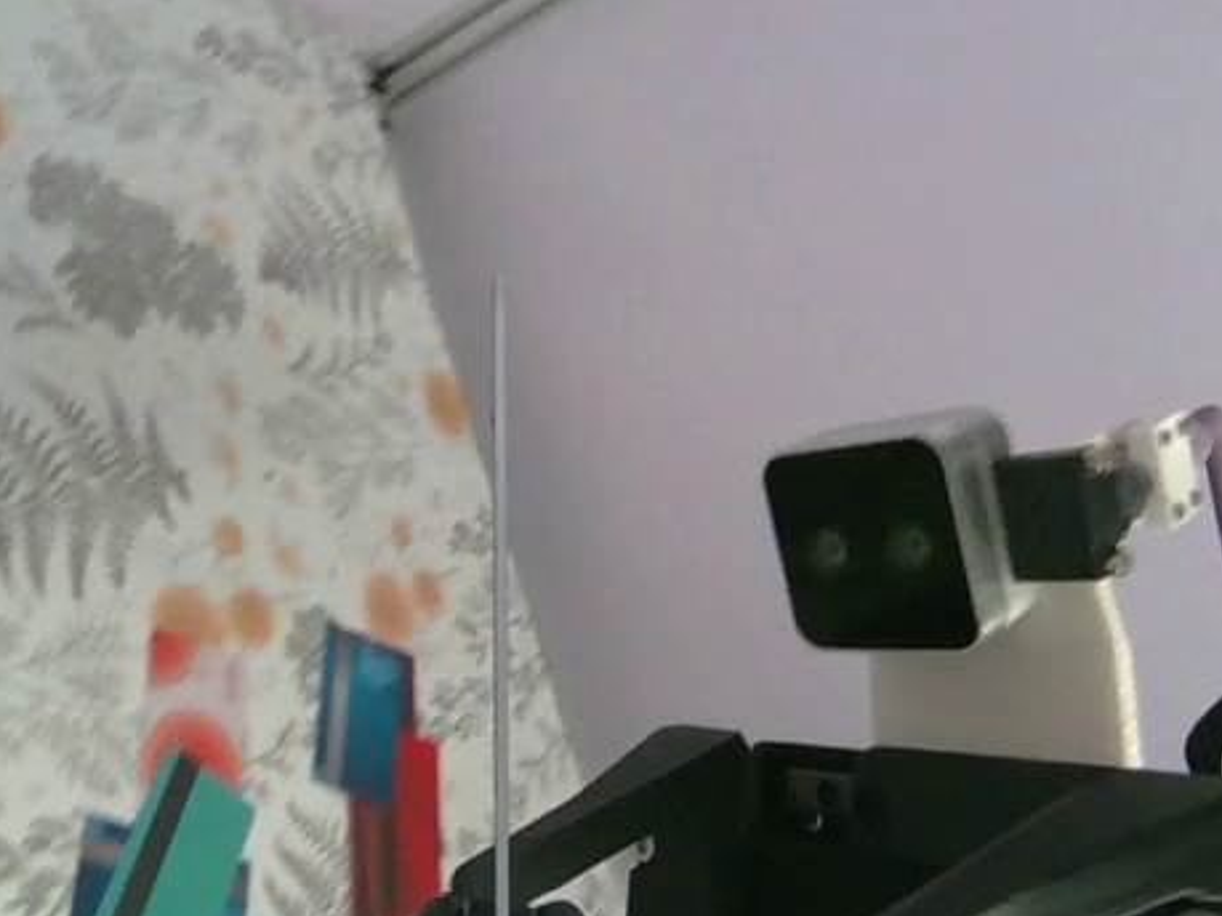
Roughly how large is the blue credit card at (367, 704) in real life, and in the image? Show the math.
True span ≈ 8.4 cm
Opposite edges: (360, 798), (372, 639)
Span in pixels = √((372 − 360)² + (798 − 639)²) = 159 px
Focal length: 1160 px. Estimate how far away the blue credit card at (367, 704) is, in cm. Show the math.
Distance from the camera = focal length × true span / span in pixels = 1160 × 8.4 / 159 = 61.3 cm
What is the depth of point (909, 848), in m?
0.20
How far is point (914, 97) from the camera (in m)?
0.68
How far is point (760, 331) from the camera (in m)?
0.74
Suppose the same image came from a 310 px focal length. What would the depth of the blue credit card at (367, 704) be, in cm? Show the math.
Distance from the camera = focal length × true span / span in pixels = 310 × 8.4 / 159 = 16.4 cm
